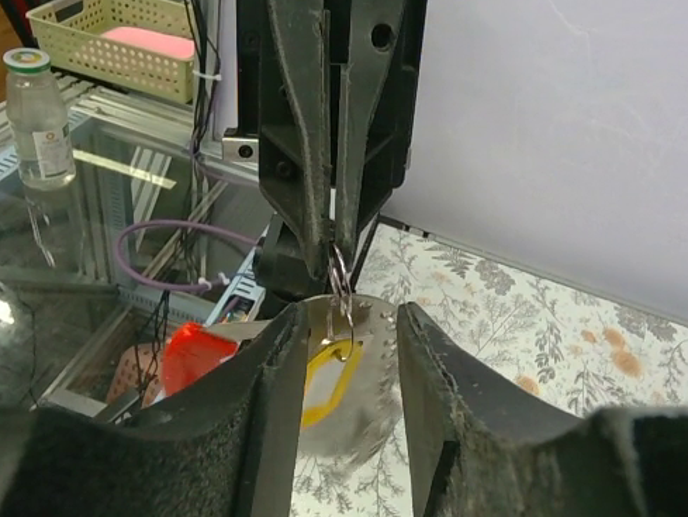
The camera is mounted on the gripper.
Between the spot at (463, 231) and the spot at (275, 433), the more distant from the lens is the spot at (463, 231).
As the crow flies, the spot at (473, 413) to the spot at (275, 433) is 3.3 cm.
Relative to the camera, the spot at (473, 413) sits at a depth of 7.7 cm.
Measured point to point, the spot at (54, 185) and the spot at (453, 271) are 53.6 cm apart.
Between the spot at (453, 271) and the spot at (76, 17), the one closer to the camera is the spot at (453, 271).
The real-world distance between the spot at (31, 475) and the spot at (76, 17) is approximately 116.0 cm.
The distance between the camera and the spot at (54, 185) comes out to 70.9 cm.
